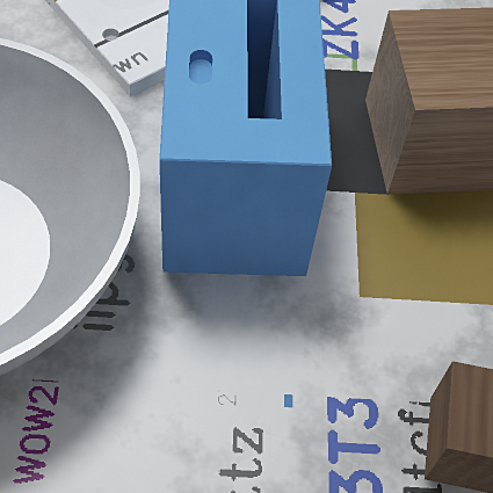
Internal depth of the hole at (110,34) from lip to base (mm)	5 mm
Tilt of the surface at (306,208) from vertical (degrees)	0 deg
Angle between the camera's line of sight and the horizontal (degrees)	57 deg
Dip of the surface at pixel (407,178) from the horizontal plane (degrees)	90 deg
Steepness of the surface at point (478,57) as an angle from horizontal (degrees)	0 deg
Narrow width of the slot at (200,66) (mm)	8 mm
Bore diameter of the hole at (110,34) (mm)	8 mm
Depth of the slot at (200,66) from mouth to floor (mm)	5 mm
